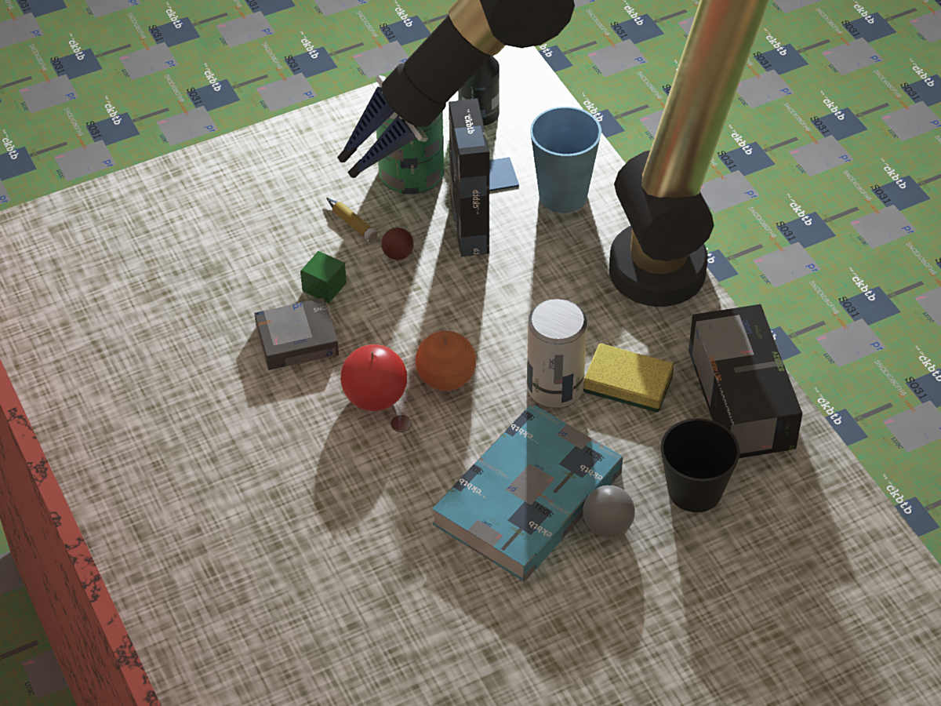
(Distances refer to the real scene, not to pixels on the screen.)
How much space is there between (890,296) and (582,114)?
3.455 ft

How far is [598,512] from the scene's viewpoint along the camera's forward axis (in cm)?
222.2

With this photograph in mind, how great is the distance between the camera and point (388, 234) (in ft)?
8.220

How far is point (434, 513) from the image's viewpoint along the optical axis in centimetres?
228.2

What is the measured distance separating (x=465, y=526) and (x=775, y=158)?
1.576m

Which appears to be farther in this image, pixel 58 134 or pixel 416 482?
pixel 58 134

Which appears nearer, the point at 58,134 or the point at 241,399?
the point at 241,399

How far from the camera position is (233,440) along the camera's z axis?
2.350 meters

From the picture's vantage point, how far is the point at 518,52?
277.0 centimetres

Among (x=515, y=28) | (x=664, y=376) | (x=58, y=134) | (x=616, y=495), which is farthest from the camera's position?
(x=58, y=134)

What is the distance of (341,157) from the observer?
7.308 ft

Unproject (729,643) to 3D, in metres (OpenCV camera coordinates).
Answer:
(0.273, 0.306, 2.171)

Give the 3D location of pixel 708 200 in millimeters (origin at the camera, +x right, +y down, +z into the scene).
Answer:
(410, -262, 3553)

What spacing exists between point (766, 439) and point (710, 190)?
1.317 meters

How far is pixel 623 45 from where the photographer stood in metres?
3.810

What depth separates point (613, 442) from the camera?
92.28 inches

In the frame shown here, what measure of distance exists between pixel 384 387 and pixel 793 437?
0.463 m
